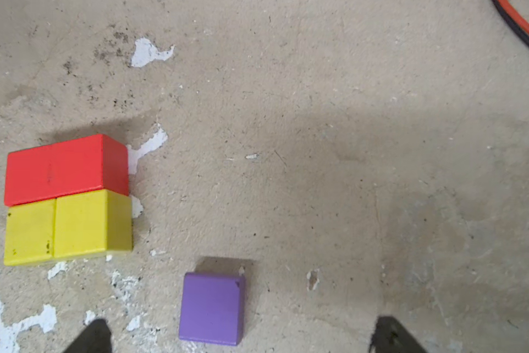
Which way the red block at x=64, y=169 moves to reach the purple block at x=210, y=308, left or right in the image: right.
Sliding the red block at x=64, y=169 over to the purple block at x=210, y=308 would move it in the image in this vertical direction: down.
